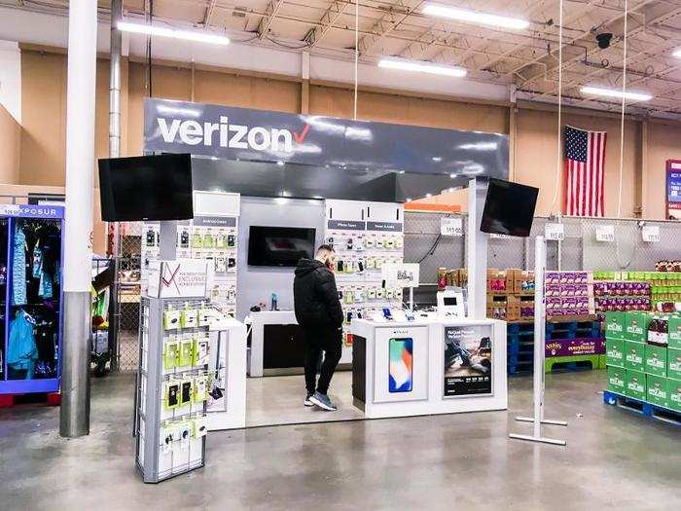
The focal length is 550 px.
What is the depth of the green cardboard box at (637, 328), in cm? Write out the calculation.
Edges: (637, 311), (637, 342)
Real size ≈ 32.8 cm
Size in the image = 342 − 311 = 31 px
Depth = focal length × real size ÷ size in the image = 550 × 32.8 ÷ 31 = 581.9 cm
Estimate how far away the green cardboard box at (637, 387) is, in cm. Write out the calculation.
Edges: (636, 370), (636, 399)
Real size ≈ 31.2 cm
Size in the image = 399 − 370 = 29 px
Depth = focal length × real size ÷ size in the image = 550 × 31.2 ÷ 29 = 591.7 cm
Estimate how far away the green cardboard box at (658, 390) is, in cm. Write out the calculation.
Edges: (657, 376), (657, 405)
Real size ≈ 30.5 cm
Size in the image = 405 − 376 = 29 px
Depth = focal length × real size ÷ size in the image = 550 × 30.5 ÷ 29 = 578.4 cm
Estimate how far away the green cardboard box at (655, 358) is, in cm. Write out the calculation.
Edges: (655, 345), (655, 375)
Real size ≈ 31.1 cm
Size in the image = 375 − 345 = 30 px
Depth = focal length × real size ÷ size in the image = 550 × 31.1 ÷ 30 = 570.2 cm
